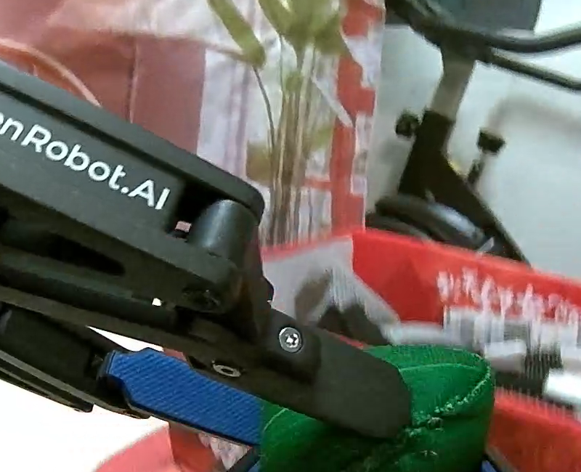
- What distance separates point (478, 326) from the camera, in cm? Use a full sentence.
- In camera coordinates, point (478, 326) has a depth of 42.9 centimetres.
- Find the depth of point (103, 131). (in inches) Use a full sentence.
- From where the picture was taken, point (103, 131) is about 3.3 inches away.
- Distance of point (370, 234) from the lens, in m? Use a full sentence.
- The estimated depth of point (370, 234) from the camera is 0.491 metres.
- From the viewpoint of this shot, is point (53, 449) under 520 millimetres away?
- Yes
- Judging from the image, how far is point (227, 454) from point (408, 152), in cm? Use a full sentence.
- Point (408, 152) lies at a distance from point (227, 454) of about 95.6 centimetres.
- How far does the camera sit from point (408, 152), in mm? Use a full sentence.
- Relative to the camera, point (408, 152) sits at a depth of 1166 millimetres.
